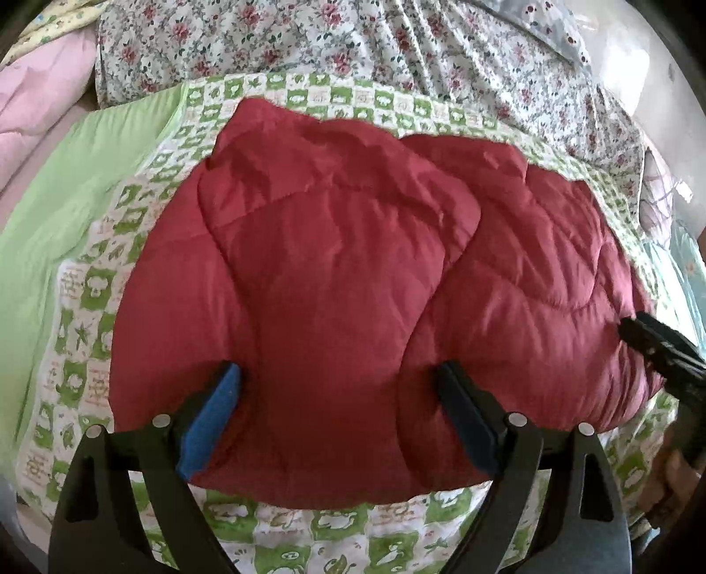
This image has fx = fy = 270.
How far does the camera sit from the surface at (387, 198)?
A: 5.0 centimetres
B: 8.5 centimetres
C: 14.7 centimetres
C

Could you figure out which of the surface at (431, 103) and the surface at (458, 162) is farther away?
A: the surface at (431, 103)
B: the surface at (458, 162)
A

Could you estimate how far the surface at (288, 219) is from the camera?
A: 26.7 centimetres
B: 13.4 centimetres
B

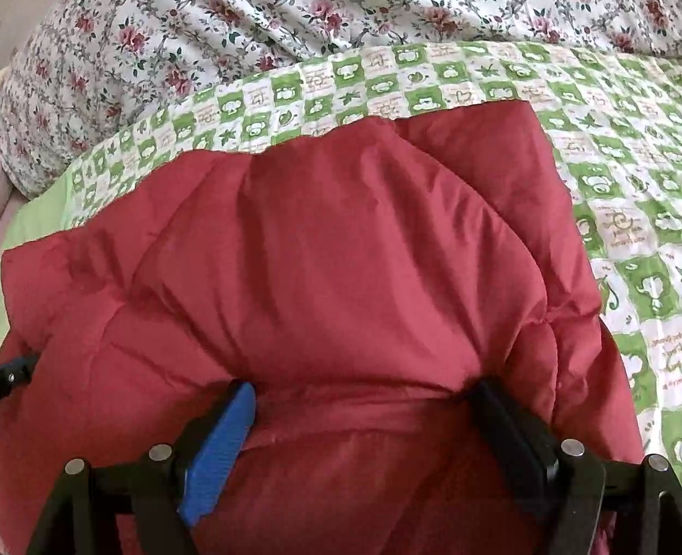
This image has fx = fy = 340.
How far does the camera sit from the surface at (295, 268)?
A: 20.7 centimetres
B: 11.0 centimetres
B

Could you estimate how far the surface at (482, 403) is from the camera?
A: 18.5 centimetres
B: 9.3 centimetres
B

